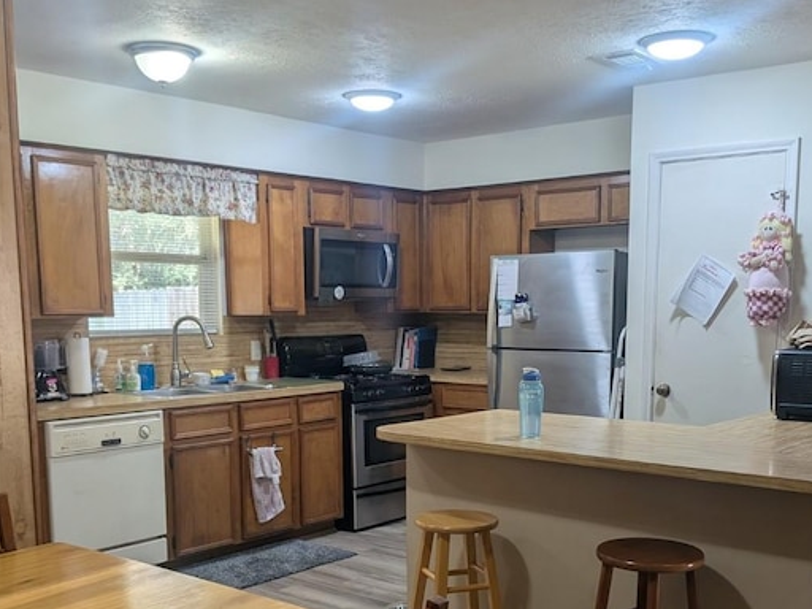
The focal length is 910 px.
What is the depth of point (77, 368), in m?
4.742
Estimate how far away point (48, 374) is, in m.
4.742
